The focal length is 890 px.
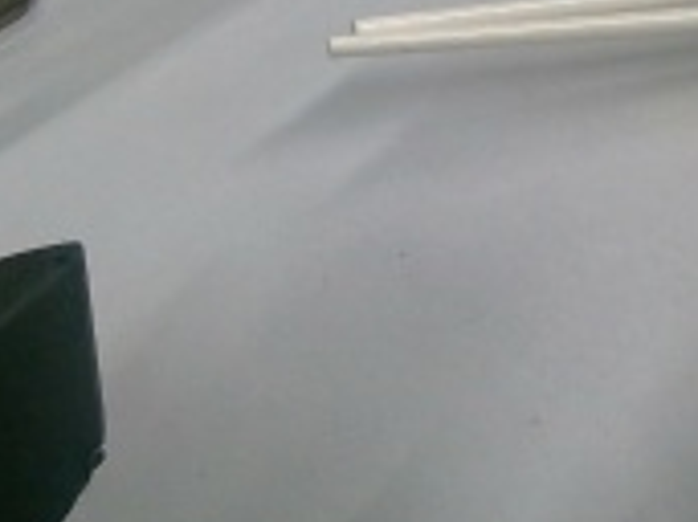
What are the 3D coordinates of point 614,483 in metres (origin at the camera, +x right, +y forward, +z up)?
(0.043, 0.140, -0.036)

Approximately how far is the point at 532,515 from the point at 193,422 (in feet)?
0.185

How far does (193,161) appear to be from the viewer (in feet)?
0.596

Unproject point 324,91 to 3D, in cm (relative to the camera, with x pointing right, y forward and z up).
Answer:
(-0.5, 19.2, 3.7)

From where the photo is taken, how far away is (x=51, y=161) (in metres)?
0.183

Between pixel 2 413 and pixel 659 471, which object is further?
pixel 659 471

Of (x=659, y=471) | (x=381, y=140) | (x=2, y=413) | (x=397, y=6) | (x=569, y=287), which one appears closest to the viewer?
(x=2, y=413)

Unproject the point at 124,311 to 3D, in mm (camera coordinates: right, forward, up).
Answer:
(-39, 162, -9)

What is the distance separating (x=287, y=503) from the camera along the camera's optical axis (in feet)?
0.462

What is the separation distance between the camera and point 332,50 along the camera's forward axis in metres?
0.178

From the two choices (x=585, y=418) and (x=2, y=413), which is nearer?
(x=2, y=413)

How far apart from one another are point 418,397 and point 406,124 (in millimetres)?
63

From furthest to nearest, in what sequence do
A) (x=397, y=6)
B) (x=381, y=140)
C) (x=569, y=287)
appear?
(x=397, y=6) → (x=381, y=140) → (x=569, y=287)

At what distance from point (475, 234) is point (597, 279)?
25mm

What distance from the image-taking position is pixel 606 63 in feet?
0.640

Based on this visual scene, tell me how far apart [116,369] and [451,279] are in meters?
0.060

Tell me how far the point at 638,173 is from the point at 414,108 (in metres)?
0.049

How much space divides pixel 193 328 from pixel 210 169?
0.121ft

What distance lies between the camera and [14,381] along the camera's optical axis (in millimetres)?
76

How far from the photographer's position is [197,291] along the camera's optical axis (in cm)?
16.4

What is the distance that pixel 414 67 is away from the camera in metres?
0.196

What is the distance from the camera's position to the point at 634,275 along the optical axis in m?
0.162

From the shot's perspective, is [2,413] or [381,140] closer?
[2,413]
